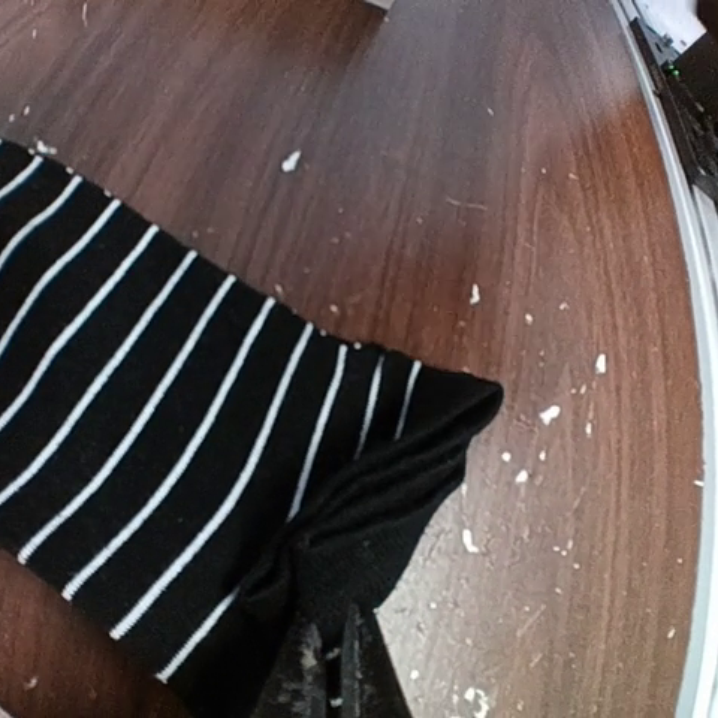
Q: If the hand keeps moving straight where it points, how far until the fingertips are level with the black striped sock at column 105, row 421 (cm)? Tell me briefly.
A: Close to 1.6 cm.
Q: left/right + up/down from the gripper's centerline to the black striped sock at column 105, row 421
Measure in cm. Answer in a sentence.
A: The move is 4.5 cm left and 3.9 cm up.
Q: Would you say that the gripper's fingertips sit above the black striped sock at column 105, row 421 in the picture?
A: No.
